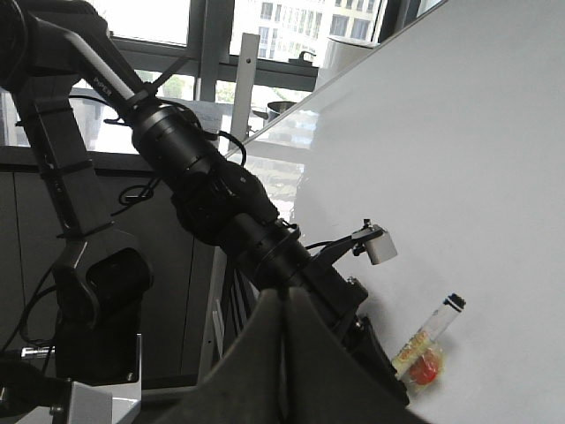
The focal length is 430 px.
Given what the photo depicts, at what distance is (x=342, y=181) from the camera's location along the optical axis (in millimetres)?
651

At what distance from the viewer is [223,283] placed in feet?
3.711

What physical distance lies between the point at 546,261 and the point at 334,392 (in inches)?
15.52

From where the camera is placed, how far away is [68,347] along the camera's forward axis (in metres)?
0.499

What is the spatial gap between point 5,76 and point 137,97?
0.476 ft

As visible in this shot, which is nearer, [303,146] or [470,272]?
[470,272]

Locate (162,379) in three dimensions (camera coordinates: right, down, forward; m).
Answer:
(-0.369, 0.528, 1.304)

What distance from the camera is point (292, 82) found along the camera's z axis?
177.0cm

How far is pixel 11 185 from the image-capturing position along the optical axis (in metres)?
0.923

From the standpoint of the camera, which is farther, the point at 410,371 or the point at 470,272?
the point at 470,272

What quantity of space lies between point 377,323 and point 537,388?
5.99 inches

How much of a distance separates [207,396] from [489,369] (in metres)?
0.356

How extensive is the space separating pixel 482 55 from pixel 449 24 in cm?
15.2

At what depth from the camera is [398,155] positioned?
61.3 cm

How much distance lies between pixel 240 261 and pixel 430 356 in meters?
0.187

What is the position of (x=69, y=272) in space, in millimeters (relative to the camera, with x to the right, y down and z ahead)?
(-228, 73, 459)

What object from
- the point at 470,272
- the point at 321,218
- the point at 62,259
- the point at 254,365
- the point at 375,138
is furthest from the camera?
the point at 375,138

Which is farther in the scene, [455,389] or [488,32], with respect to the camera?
[488,32]

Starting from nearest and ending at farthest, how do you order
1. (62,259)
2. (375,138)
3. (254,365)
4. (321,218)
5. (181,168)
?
1. (254,365)
2. (181,168)
3. (62,259)
4. (321,218)
5. (375,138)

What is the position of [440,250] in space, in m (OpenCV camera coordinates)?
(0.165, 0.051, 0.463)

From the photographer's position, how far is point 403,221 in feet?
1.715

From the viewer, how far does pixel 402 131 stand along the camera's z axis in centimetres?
64.8

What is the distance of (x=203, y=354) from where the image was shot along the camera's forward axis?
126.6cm
